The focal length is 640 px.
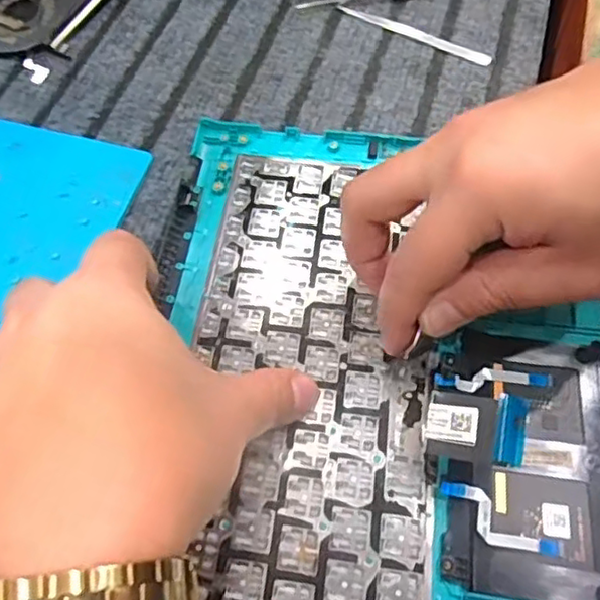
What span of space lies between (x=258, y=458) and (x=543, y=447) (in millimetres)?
117

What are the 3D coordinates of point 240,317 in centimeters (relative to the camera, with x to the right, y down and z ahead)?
(-2.8, 0.8, 29.8)

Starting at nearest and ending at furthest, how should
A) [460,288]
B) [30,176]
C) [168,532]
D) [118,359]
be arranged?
[168,532], [118,359], [460,288], [30,176]

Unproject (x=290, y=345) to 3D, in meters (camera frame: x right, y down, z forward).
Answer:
(-0.004, 0.020, 0.291)

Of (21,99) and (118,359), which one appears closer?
(118,359)

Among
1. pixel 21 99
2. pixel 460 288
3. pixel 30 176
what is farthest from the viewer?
pixel 21 99

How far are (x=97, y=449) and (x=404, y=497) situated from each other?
139 mm

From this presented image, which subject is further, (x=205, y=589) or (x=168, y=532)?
(x=205, y=589)

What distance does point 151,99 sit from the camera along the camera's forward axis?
1.210 ft

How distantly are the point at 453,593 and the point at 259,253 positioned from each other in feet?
0.548

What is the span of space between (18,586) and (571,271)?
7.34 inches

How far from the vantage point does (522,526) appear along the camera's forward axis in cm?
25.6

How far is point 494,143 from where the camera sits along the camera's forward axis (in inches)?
8.38

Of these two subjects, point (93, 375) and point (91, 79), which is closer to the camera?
point (93, 375)

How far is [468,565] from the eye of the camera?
9.75 inches

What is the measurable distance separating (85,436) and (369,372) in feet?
0.481

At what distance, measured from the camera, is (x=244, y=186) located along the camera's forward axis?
33.3 cm

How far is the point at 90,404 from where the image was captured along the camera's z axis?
17.3 cm

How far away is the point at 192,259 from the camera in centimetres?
31.4

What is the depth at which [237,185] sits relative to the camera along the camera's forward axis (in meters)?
0.333

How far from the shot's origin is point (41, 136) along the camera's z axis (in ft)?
1.159

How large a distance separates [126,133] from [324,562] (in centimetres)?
24.6

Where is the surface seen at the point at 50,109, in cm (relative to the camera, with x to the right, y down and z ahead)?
(-14.7, -11.2, 36.8)
